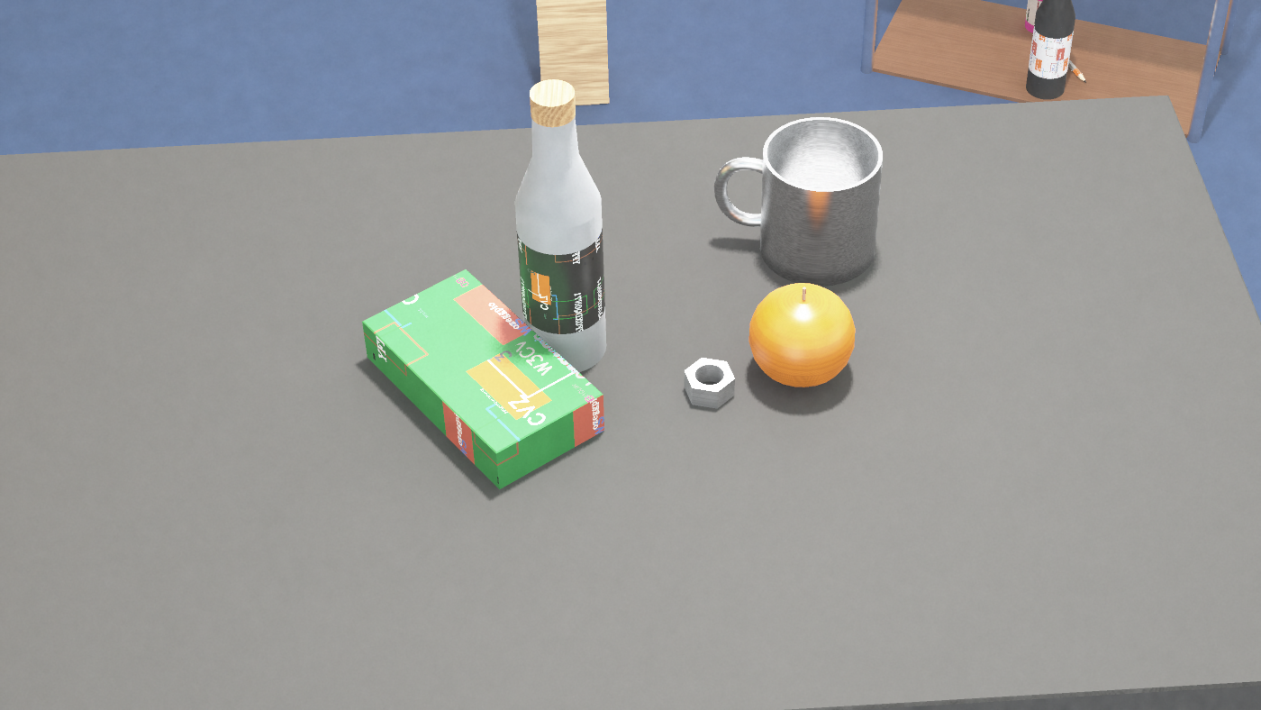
[request] How far is it from the mug at (810,217) over to the nut at (711,374)?
[reply] Estimated: 0.14 m.
[request] Any idea how far the spot at pixel (743,168) is from the bottle at (561,234)?
[reply] It's about 0.20 m.
[request] Estimate the distance from the camera to the box at (484,377).
[reply] Estimated at 1.48 m.
[request] What's the camera's distance to the spot at pixel (583,155)?
[reply] About 1.72 m from the camera.
[request] Please report the distance between the lens and the nut at (711,374).
[reply] The depth is 1.52 m.
[request] What's the depth of the spot at pixel (514,460) in this frame?
[reply] Looks like 1.44 m.
[request] For this image, determine the depth of the spot at pixel (572,545).
[reply] The camera is 1.41 m from the spot at pixel (572,545).
[request] dist the box at (484,377) to the spot at pixel (572,545)?
[reply] About 0.14 m apart.
